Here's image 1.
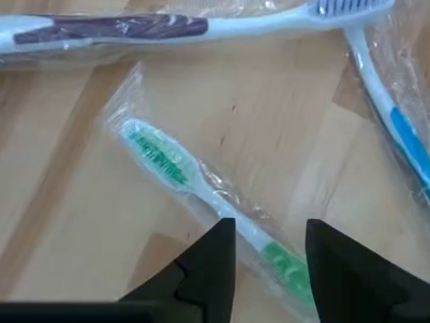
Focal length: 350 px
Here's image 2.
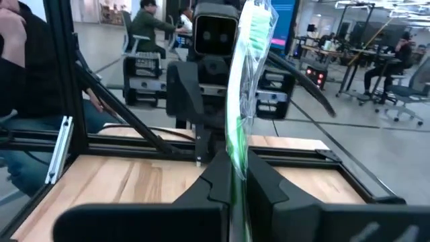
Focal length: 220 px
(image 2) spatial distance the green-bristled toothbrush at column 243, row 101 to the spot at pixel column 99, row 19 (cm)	540
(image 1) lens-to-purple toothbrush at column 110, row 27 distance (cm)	12
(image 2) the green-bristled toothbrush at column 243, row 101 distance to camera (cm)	10
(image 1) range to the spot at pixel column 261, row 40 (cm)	14
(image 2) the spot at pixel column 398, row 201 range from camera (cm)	50
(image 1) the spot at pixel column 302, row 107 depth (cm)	14
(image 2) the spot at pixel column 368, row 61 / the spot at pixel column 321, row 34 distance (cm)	112
